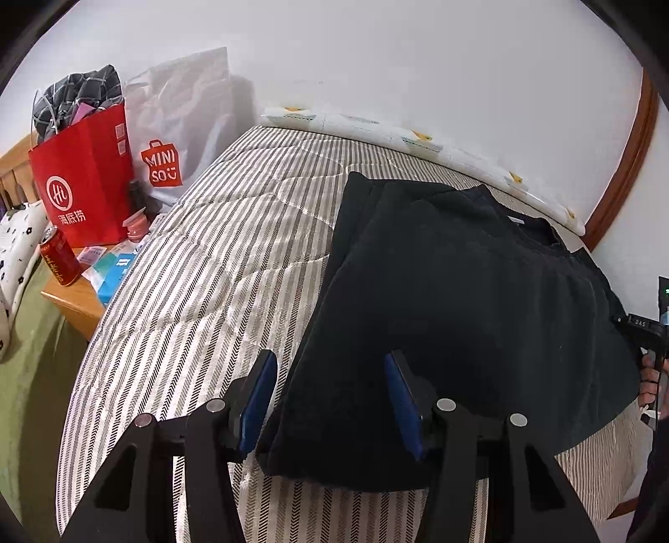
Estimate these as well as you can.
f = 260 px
Estimate depth: the point at x=509, y=168.
Options: 0.429 metres | 0.202 metres | 0.909 metres
0.429 metres
Is the point at x=541, y=221 in front of the point at x=331, y=386, as seen from the camera?
Options: No | Yes
No
How much distance separates the camera from the point at x=243, y=364?
Options: 0.252 metres | 0.136 metres
0.136 metres
the point at x=157, y=100 or the point at x=537, y=294 nearer to camera
Options: the point at x=537, y=294 | the point at x=157, y=100
the point at x=537, y=294
